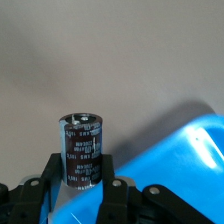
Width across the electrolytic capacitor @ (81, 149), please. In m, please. About 0.028 m.
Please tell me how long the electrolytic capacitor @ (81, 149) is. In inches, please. I'd guess 2.1 in.
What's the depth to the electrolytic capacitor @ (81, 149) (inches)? The camera is 5.6 in from the electrolytic capacitor @ (81, 149).
